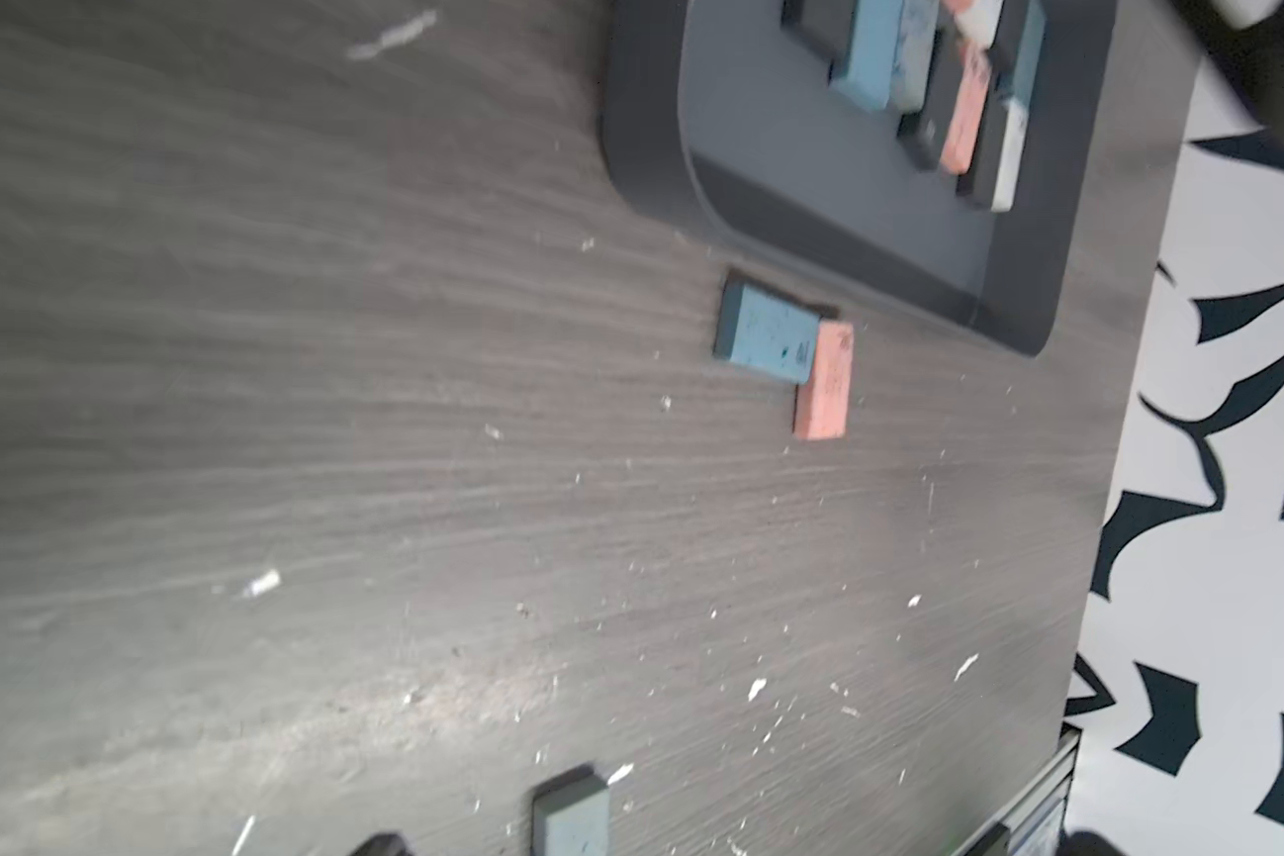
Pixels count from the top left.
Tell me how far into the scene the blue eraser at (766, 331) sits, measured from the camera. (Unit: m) About 0.24 meters.
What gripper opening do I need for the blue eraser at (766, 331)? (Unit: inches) Close to 1 inch.
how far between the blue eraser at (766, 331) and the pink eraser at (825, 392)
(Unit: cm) ~5 centimeters
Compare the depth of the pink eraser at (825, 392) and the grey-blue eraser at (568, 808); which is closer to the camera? Going with the grey-blue eraser.
